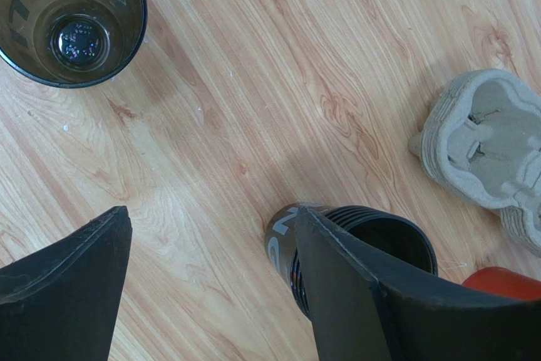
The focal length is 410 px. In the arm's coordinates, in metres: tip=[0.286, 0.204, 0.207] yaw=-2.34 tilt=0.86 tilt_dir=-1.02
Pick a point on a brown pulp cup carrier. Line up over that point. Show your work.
Brown pulp cup carrier: pixel (521, 153)
Spot straight below the gripper: (154, 180)
Error right in the image ≈ 0.312 m
Error up in the image ≈ 0.018 m
Image right, in the arm's axes = (cos(yaw), sin(yaw)) = (cos(-2.34), sin(-2.34)) = (-0.696, -0.718)
Image up, in the arm's axes = (-sin(yaw), cos(yaw)) = (0.718, -0.696)
Move = error right · image right + error up · image up = 0.312 · (-0.696, -0.718) + 0.018 · (0.718, -0.696) = (-0.204, -0.237) m
Target = tip + move = (0.286, 0.204) + (-0.204, -0.237) = (0.082, -0.033) m
Distance to move = √((-0.204)² + (-0.237)²) = 0.313 m
Already lined up (within 0.02 m)? 0.313 ≥ 0.02, so no
